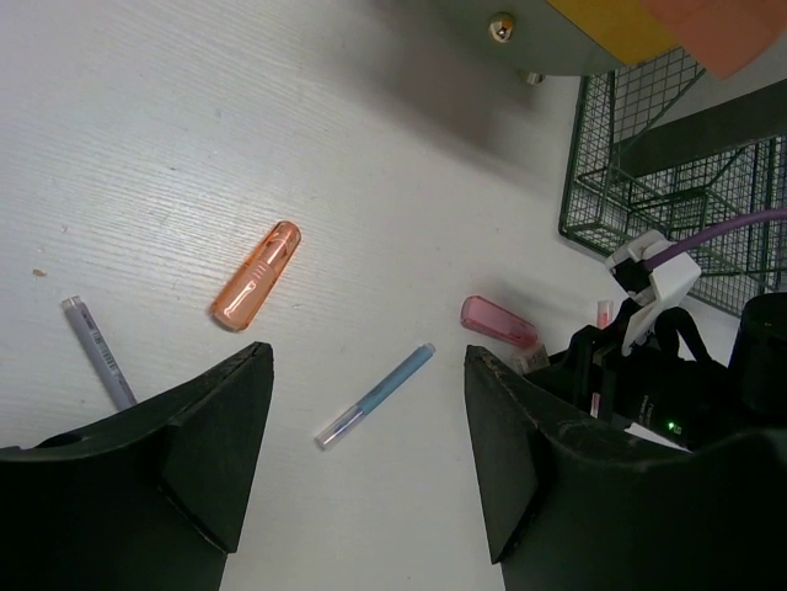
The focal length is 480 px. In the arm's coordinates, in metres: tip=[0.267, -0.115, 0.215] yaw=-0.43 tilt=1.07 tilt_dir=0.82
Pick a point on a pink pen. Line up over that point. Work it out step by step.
Pink pen: at (485, 317)
Spot straight below the gripper: (223, 350)
Error right in the picture ≈ 0.218 m
Error up in the picture ≈ 0.030 m
Picture right, in the arm's axes = (cos(yaw), sin(yaw)) = (cos(-0.43), sin(-0.43)) = (0.909, -0.417)
Picture up, in the arm's axes = (-sin(yaw), cos(yaw)) = (0.417, 0.909)
Move = error right · picture right + error up · picture up = 0.218 · (0.909, -0.417) + 0.030 · (0.417, 0.909) = (0.211, -0.064) m
New position = tip + move = (0.267, -0.115) + (0.211, -0.064) = (0.478, -0.179) m
Length of the move = √(0.211² + (-0.064)²) = 0.220 m
Lined up before the move (within 0.02 m)? 0.220 ≥ 0.02, so no
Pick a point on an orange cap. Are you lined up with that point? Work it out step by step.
Orange cap: at (236, 307)
Spot straight below the gripper: (223, 350)
Error right in the picture ≈ 0.005 m
Error up in the picture ≈ 0.029 m
Picture right, in the arm's axes = (cos(yaw), sin(yaw)) = (cos(-0.43), sin(-0.43)) = (0.909, -0.417)
Picture up, in the arm's axes = (-sin(yaw), cos(yaw)) = (0.417, 0.909)
Move = error right · picture right + error up · picture up = 0.005 · (0.909, -0.417) + 0.029 · (0.417, 0.909) = (0.017, 0.024) m
New position = tip + move = (0.267, -0.115) + (0.017, 0.024) = (0.284, -0.091) m
Length of the move = √(0.017² + 0.024²) = 0.029 m
Lined up (within 0.02 m)? 0.029 ≥ 0.02, so no
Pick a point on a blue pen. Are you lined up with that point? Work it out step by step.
Blue pen: at (342, 425)
Spot straight below the gripper: (223, 350)
Error right in the picture ≈ 0.088 m
Error up in the picture ≈ -0.055 m
Picture right, in the arm's axes = (cos(yaw), sin(yaw)) = (cos(-0.43), sin(-0.43)) = (0.909, -0.417)
Picture up, in the arm's axes = (-sin(yaw), cos(yaw)) = (0.417, 0.909)
Move = error right · picture right + error up · picture up = 0.088 · (0.909, -0.417) + (-0.055) · (0.417, 0.909) = (0.057, -0.087) m
New position = tip + move = (0.267, -0.115) + (0.057, -0.087) = (0.324, -0.202) m
Length of the move = √(0.057² + (-0.087)²) = 0.104 m
Lined up (within 0.02 m)? 0.104 ≥ 0.02, so no
